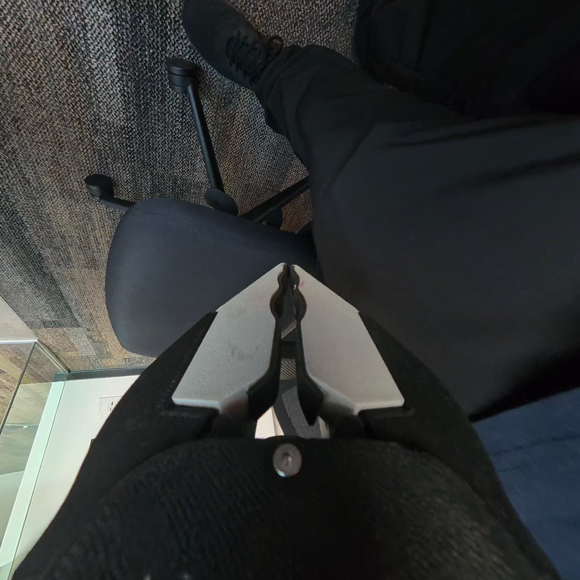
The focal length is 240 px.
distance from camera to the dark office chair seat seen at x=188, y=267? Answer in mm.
404
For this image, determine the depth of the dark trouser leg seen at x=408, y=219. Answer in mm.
184
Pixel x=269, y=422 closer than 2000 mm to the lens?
yes
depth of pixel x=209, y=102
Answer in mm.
611
